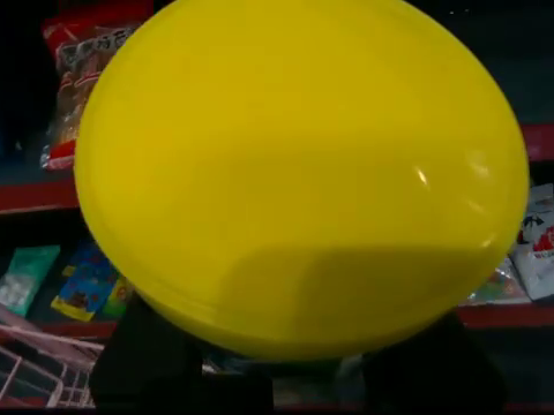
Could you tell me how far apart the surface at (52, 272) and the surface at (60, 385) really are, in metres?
approximately 0.376 m
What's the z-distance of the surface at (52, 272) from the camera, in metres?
approximately 0.919 m
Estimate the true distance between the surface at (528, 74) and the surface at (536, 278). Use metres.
approximately 0.411 m
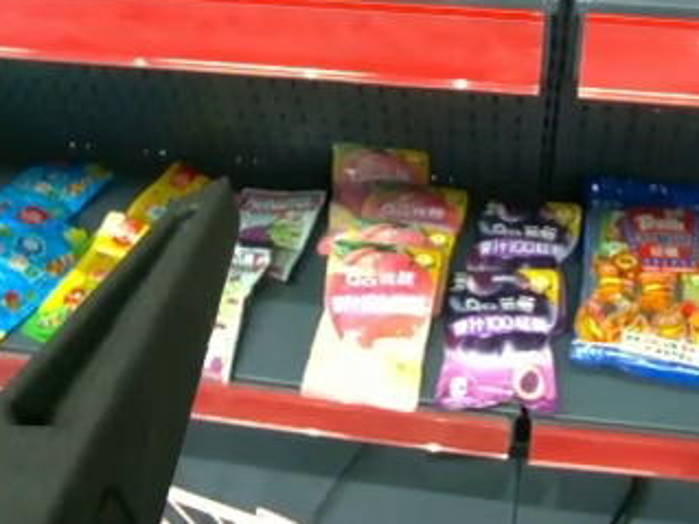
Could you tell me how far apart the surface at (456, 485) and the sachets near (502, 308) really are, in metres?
approximately 0.375 m
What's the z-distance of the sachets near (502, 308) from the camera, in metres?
approximately 0.686 m
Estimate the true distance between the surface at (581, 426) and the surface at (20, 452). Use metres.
approximately 0.598 m
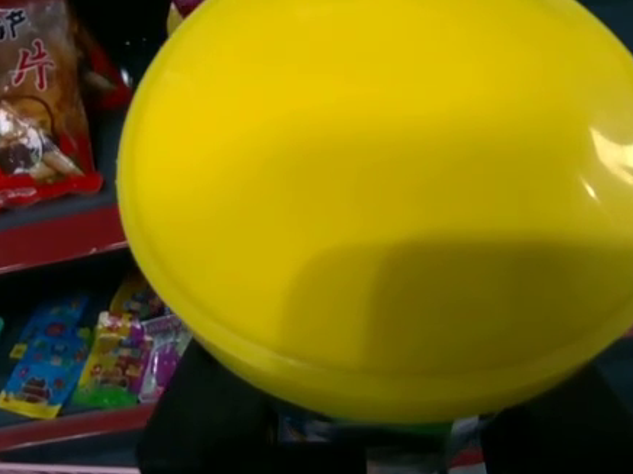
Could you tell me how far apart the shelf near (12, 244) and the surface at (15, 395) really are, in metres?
approximately 0.475 m
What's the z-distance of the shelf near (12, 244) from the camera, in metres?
approximately 0.452 m
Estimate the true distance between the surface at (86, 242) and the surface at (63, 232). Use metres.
approximately 0.023 m
